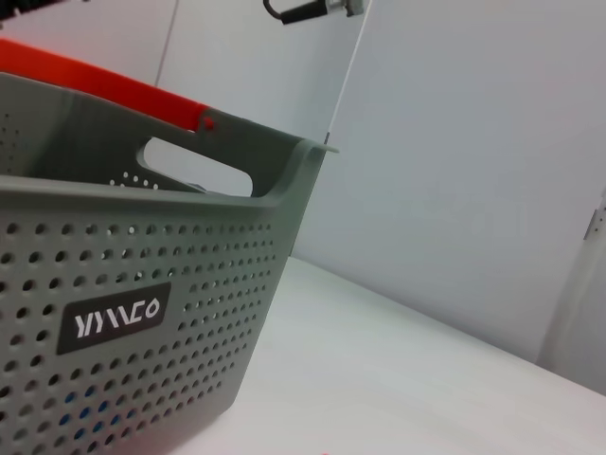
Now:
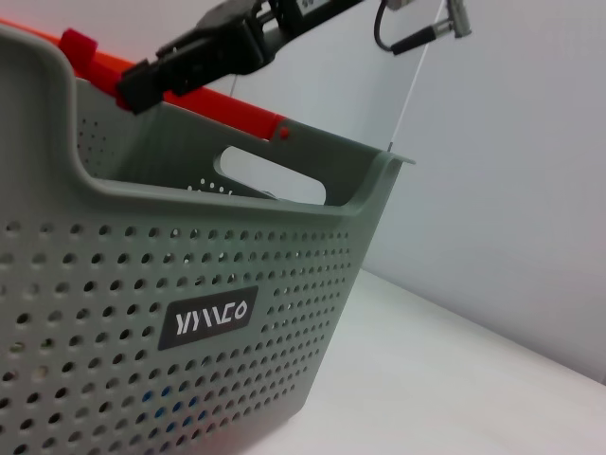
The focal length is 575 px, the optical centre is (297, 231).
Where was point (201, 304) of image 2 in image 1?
[104, 304]
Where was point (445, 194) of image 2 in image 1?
[381, 184]
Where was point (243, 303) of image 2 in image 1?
[155, 301]
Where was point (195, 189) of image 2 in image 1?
[117, 183]
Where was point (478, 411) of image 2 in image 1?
[412, 397]
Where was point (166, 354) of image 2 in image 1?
[66, 358]
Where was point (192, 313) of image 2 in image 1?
[94, 314]
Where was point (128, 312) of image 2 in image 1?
[17, 316]
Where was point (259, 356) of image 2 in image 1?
[178, 355]
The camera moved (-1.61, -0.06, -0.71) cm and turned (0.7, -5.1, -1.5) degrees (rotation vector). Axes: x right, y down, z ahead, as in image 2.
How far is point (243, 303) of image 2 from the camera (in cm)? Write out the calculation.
Same point in image 1: (155, 301)
Lens distortion: small
With the camera's turn undone = (155, 301) rotated by (-0.7, 5.1, 1.5) degrees = (206, 304)
Disparity in x = 206 − 243 = -37 px
Pixels from centre = 206 − 297 = -91 px
Depth = (focal length × move right − pixels from centre × move ahead) / disparity = (575 × (-1.61) − (-91) × (-0.71)) / (-37) = (-925.75 − 64.61) / (-37) = -990.36 / (-37) = 26.8 cm
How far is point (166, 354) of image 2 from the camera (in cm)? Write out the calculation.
Same point in image 1: (66, 358)
Lens distortion: small
With the camera's turn undone = (66, 358) rotated by (-0.7, 5.1, 1.5) degrees = (120, 356)
Disparity in x = 120 − 166 = -46 px
Pixels from centre = 120 − 297 = -177 px
Depth = (focal length × move right − pixels from centre × move ahead) / disparity = (575 × (-1.61) − (-177) × (-0.71)) / (-46) = (-925.75 − 125.67) / (-46) = -1051.42 / (-46) = 22.9 cm
